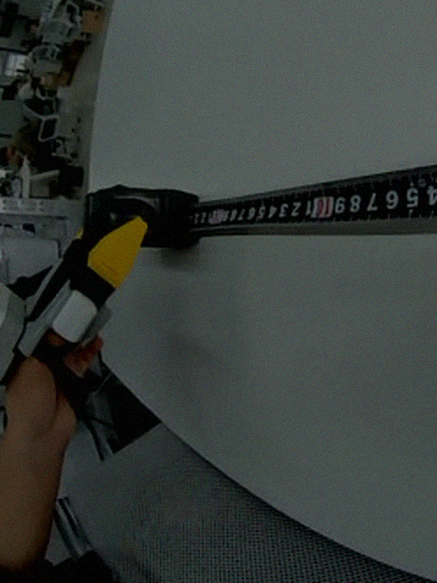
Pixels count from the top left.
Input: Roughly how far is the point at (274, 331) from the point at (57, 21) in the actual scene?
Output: Somewhere around 510 centimeters.
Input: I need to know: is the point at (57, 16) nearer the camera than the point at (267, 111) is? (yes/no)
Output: No
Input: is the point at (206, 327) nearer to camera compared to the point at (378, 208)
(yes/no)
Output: No
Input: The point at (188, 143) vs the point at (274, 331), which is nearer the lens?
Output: Pretty sure it's the point at (274, 331).
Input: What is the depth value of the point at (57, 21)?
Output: Estimated at 351 centimeters.
